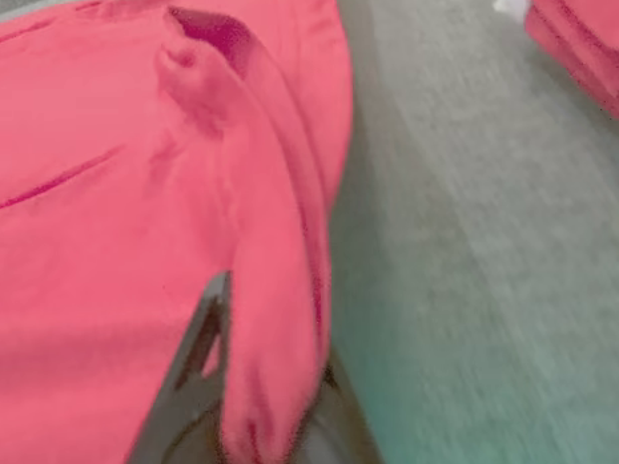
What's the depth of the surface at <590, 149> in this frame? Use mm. Depth: 161 mm.
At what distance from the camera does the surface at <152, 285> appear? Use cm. Maybe 14.4 cm.
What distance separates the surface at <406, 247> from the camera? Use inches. Depth: 6.0 in.
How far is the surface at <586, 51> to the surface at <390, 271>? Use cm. roughly 6.5 cm
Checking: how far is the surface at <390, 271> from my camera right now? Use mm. Maybe 148 mm.
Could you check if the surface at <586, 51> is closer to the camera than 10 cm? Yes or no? No.
